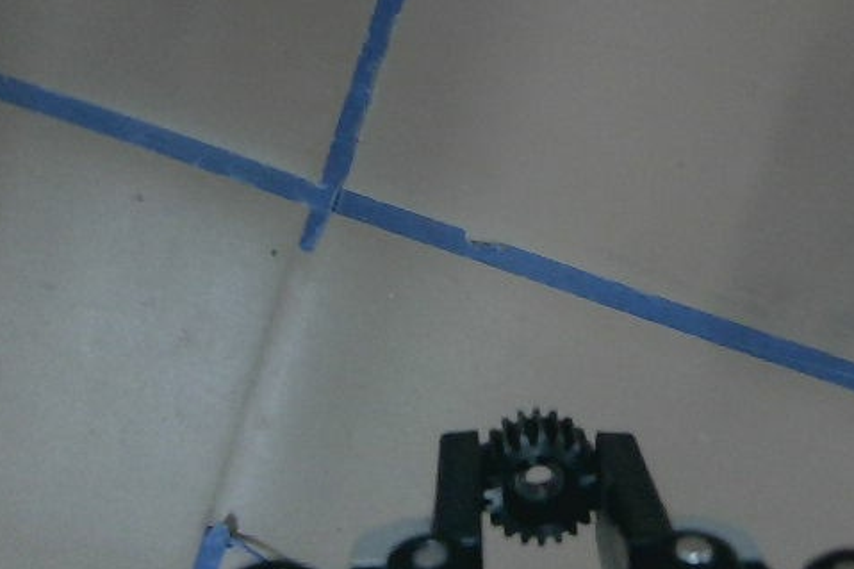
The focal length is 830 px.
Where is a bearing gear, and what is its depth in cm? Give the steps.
Pixel: (541, 453)
Edge pixels: (536, 409), (543, 543)
Size in the image = √((543 − 536)² + (543 − 409)²) = 134 px
Real size ≈ 2.2 cm
Depth = focal length × real size ÷ size in the image = 830 × 2.2 ÷ 134 = 13.6 cm
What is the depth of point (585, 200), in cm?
31.1
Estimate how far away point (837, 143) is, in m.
0.304
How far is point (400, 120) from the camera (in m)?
0.315
